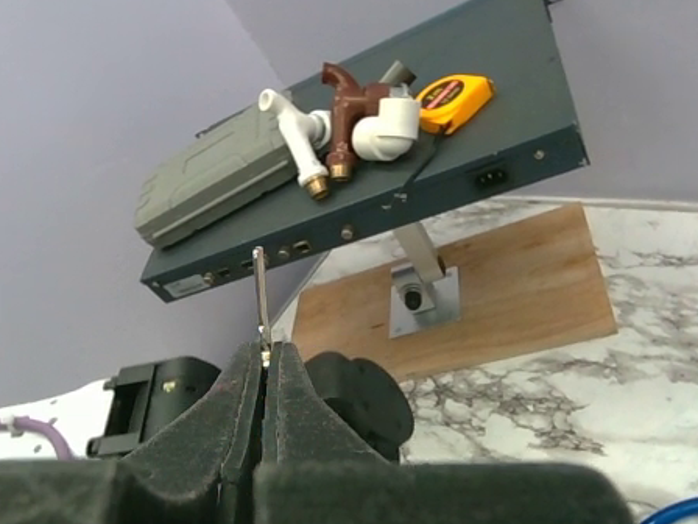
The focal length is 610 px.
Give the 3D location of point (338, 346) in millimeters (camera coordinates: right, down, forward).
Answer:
(-16, 121, 870)

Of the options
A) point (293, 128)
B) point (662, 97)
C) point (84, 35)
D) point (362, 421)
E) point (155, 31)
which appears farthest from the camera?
point (155, 31)

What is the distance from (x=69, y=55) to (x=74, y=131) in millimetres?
100

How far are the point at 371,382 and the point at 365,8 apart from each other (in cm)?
61.1

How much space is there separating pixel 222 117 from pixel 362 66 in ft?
1.07

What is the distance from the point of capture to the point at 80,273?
32.41 inches

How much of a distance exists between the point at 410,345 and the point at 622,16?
0.44m

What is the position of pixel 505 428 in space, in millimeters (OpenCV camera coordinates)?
(167, 179, 669)

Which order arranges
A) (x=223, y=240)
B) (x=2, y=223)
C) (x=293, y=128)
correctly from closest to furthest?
1. (x=293, y=128)
2. (x=223, y=240)
3. (x=2, y=223)

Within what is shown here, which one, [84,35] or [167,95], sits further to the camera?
[167,95]

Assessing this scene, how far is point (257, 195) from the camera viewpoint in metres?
0.61

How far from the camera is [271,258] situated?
0.59 meters

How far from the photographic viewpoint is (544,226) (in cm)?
84.0

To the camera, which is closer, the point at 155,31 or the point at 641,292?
the point at 641,292

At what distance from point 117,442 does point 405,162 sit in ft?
1.06

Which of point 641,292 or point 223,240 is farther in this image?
point 641,292

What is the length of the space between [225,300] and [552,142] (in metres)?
0.65

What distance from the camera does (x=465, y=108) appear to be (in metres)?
0.52

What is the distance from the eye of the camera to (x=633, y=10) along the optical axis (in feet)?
2.11

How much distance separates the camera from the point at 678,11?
0.62 metres

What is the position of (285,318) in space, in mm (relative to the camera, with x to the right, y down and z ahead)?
(-104, 93, 991)

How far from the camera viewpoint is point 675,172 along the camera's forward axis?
0.76 metres

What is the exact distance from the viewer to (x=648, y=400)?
61.8 cm
